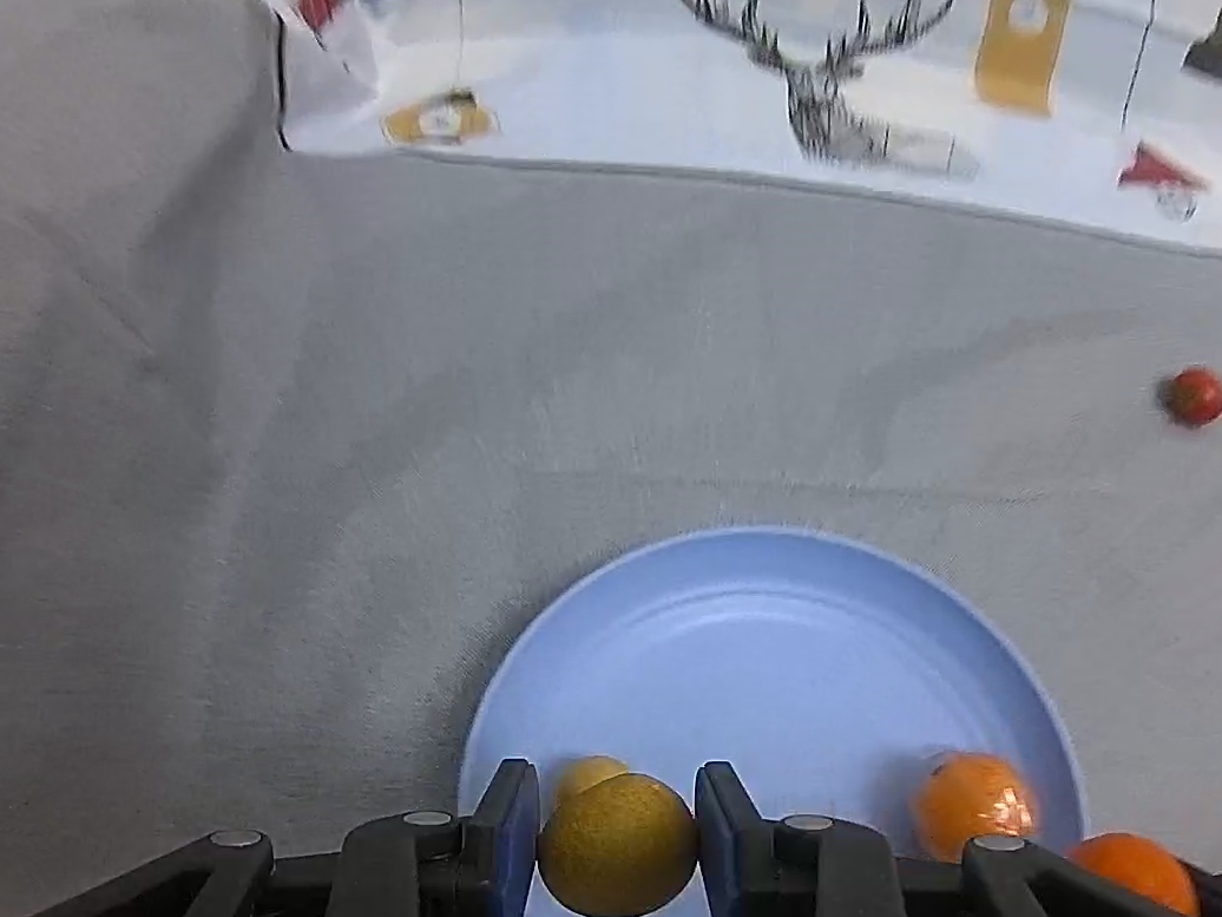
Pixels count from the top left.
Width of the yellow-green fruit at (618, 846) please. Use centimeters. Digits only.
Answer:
2.5
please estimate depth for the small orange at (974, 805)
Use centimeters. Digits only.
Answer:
23.8
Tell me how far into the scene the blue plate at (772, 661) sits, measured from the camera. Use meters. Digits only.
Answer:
0.283
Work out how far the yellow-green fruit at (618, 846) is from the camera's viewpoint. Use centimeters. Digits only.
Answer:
12.9
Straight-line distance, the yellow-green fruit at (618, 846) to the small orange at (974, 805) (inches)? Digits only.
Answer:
6.0
